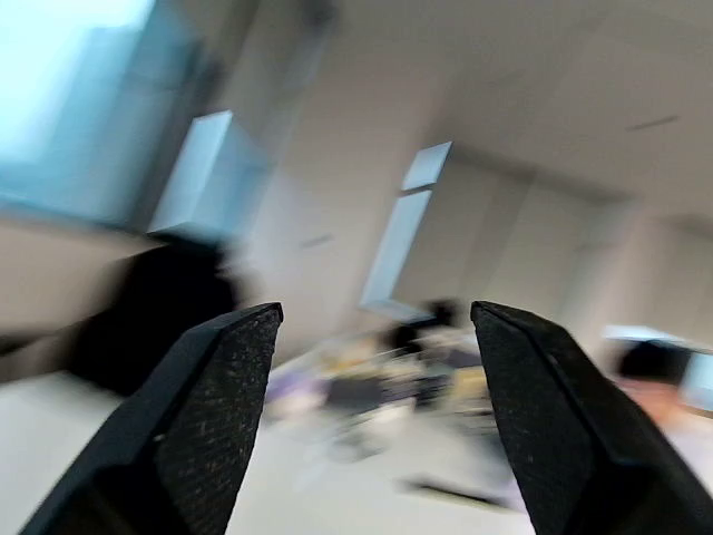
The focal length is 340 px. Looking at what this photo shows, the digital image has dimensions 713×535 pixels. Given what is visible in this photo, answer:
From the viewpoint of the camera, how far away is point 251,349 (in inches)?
3.24

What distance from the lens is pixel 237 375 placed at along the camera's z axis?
75 mm

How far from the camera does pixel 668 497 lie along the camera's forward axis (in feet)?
0.137

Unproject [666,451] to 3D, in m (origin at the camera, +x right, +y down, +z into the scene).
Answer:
(0.042, 0.023, 0.047)

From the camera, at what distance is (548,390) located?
6.2 cm

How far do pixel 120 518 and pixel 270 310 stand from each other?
55 millimetres

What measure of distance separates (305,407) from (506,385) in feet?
2.638

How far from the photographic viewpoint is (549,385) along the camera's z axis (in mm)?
62

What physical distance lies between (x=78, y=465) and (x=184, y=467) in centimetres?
1.4

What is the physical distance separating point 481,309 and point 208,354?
71 millimetres

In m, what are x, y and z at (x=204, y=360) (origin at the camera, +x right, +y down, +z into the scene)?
(-0.031, 0.013, 0.063)

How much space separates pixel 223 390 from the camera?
68 millimetres

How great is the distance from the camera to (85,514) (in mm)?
42

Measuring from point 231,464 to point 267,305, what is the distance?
39 millimetres

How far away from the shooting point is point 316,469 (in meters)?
0.593

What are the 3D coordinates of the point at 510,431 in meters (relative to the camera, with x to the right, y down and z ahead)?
(0.032, 0.032, 0.077)

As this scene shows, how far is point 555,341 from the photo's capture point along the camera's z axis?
0.223 ft
